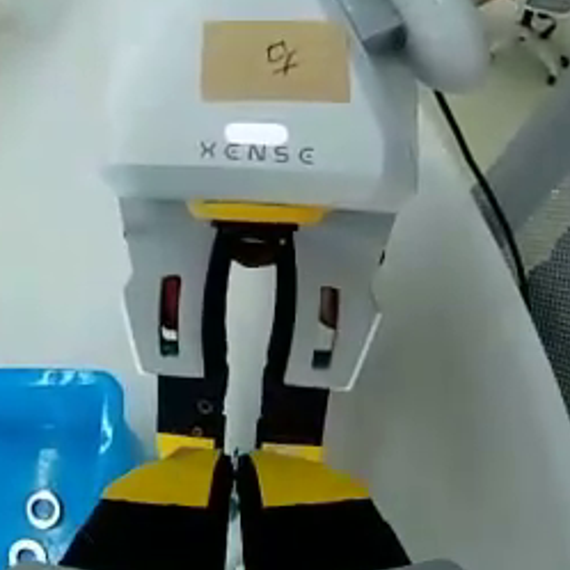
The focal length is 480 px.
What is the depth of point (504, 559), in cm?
16.4
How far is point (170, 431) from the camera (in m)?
0.155
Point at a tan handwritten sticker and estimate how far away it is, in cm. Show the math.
Position in the image: (255, 60)
Endpoints: (202, 61), (349, 61)
Size in pixels = 349 - 202 = 147 px
True size ~ 2.5 cm
Distance from the camera = focal length * true size / size in pixels = 480 * 2.5 / 147 = 8.2 cm
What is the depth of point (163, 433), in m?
0.155
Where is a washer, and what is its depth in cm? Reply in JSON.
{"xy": [42, 500], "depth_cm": 19.3}
